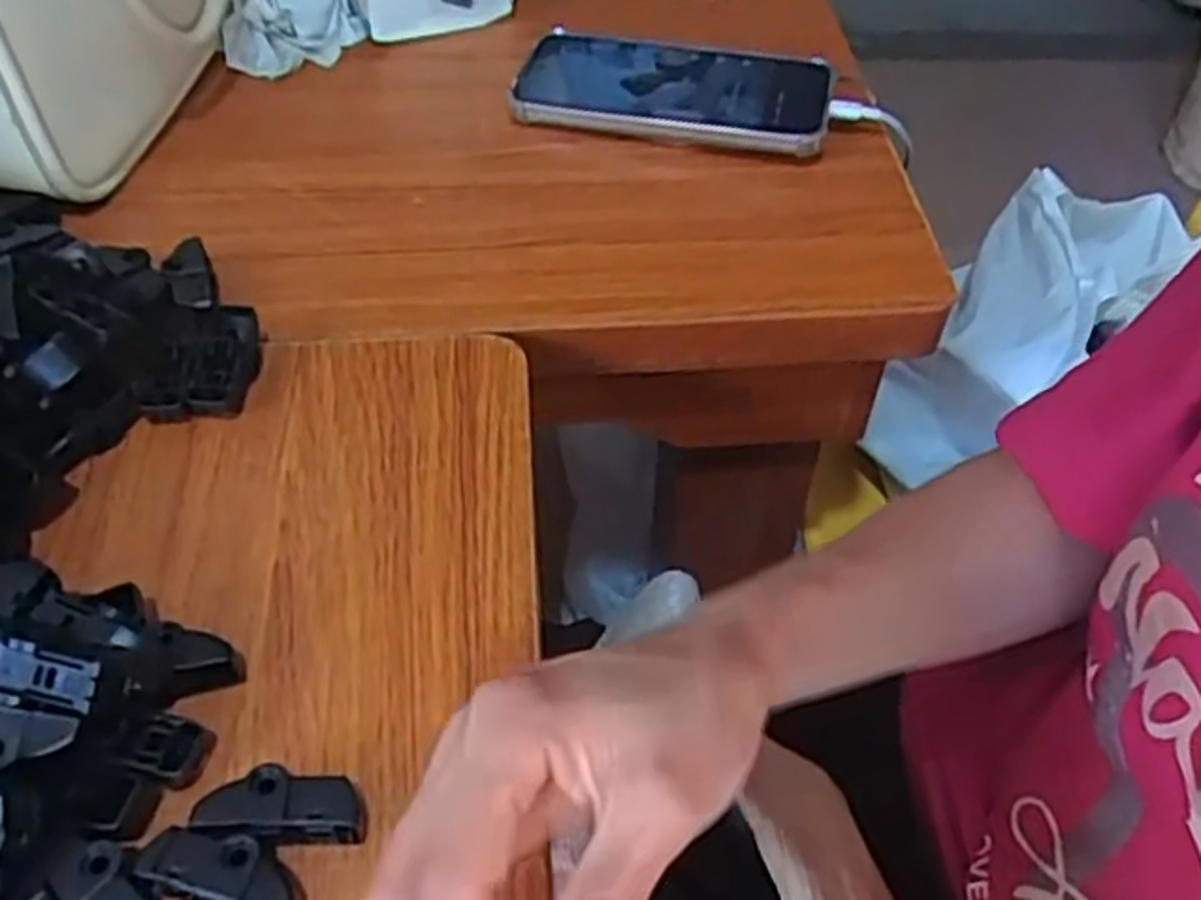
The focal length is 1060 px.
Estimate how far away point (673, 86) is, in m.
0.571
